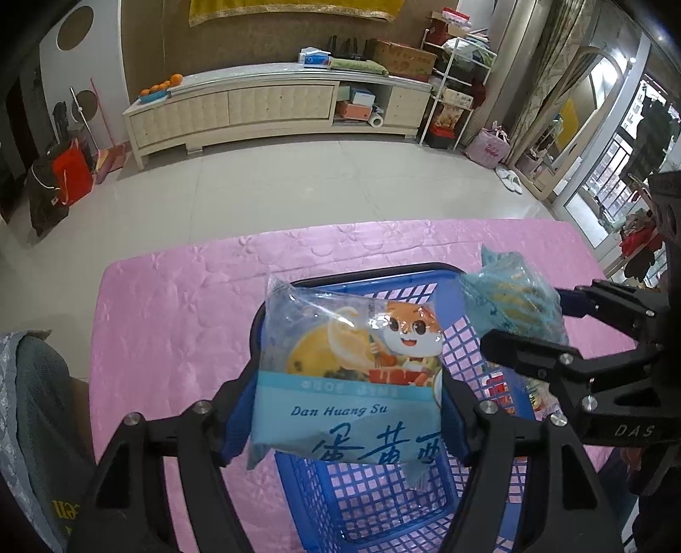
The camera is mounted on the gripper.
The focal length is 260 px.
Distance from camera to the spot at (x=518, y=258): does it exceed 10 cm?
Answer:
Yes
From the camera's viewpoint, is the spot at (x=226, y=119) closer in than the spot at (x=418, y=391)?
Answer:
No
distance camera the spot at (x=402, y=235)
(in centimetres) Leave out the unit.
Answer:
36.6
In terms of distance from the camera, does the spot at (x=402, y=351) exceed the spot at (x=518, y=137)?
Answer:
No
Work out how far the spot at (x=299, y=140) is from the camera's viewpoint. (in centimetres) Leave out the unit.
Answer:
119.5
